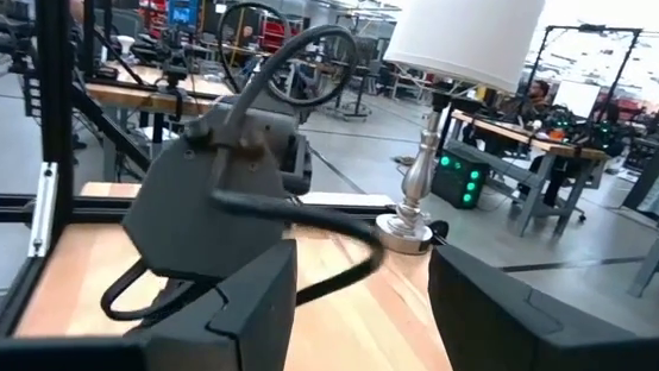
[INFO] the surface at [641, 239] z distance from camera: 3.96 m.
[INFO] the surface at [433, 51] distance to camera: 0.67 m.
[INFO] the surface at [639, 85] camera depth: 4.81 m.
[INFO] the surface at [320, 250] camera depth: 0.75 m.
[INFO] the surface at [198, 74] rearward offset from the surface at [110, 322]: 2.07 m.
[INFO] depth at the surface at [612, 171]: 5.79 m.
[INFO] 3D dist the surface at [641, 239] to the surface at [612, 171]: 2.24 m.
